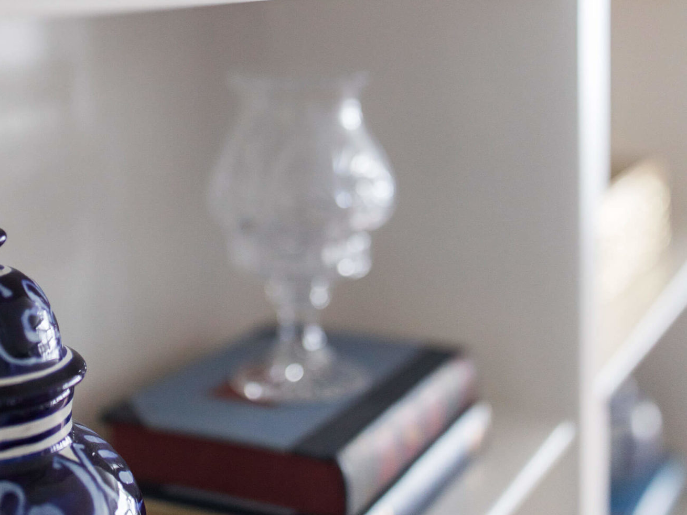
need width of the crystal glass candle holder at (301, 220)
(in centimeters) The crystal glass candle holder at (301, 220): about 10.5 centimeters.
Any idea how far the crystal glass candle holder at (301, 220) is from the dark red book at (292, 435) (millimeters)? 145 millimeters or so.
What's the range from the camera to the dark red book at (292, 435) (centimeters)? About 105.7 centimeters from the camera.
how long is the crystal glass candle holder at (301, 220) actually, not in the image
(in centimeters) 19.4 centimeters or so.
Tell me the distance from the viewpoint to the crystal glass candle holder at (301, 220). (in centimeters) Estimated at 114.5 centimeters.
